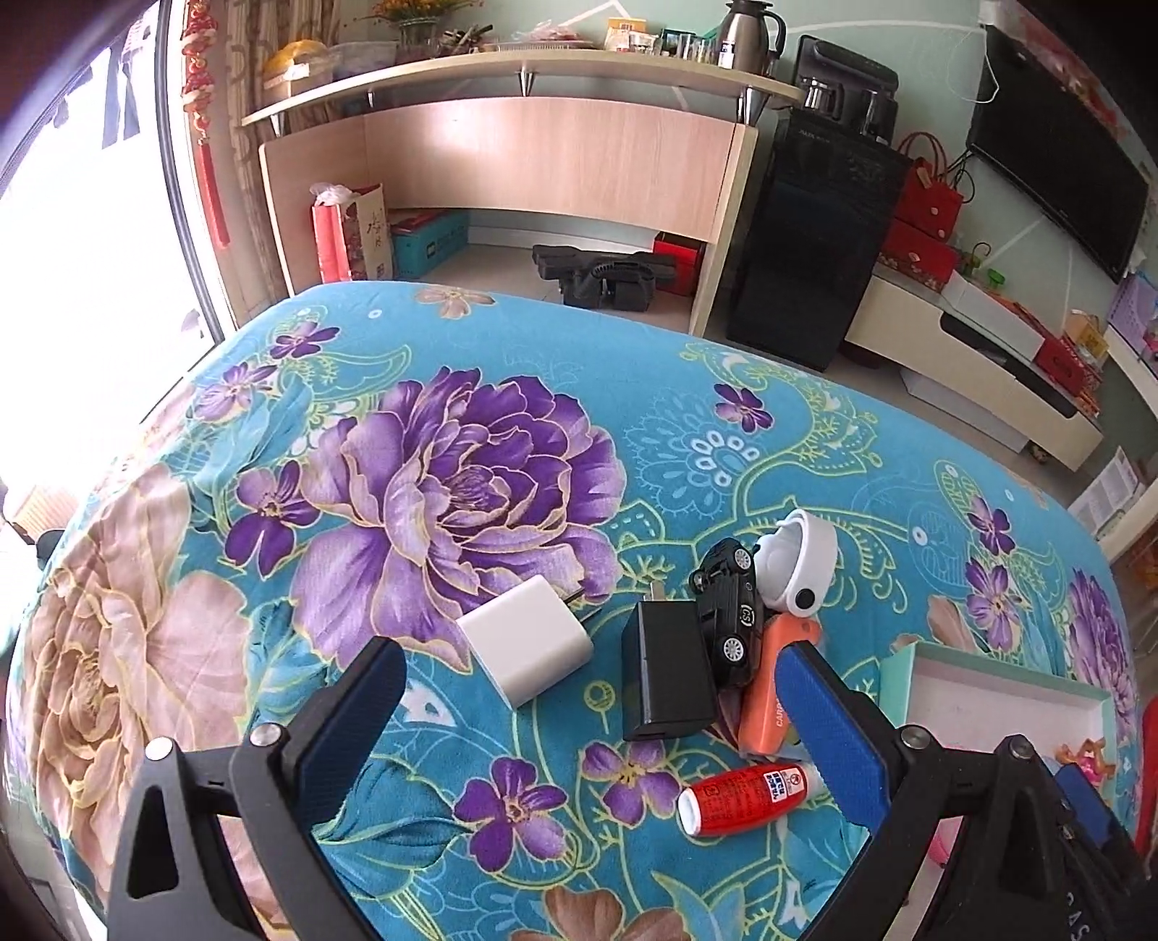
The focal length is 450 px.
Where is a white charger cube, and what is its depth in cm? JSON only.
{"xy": [528, 641], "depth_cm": 16.8}
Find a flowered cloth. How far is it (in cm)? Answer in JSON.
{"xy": [380, 455], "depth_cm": 24.5}
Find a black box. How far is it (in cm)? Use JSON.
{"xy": [669, 690], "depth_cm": 14.9}
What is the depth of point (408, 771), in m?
0.15
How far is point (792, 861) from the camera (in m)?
0.14
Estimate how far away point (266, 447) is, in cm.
23.8
